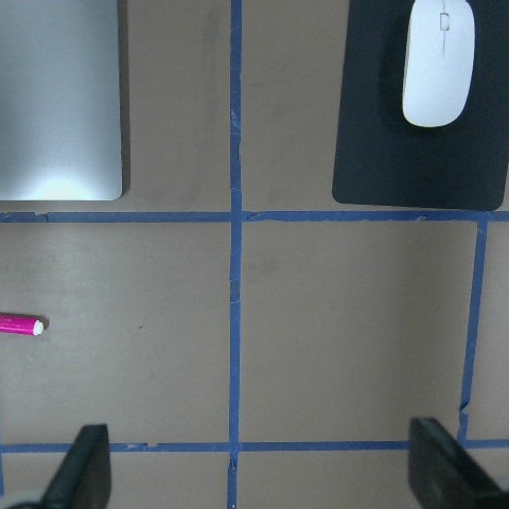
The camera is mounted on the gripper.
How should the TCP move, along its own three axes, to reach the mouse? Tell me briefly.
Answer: You'd move 178 mm right, 195 mm up and 289 mm forward.
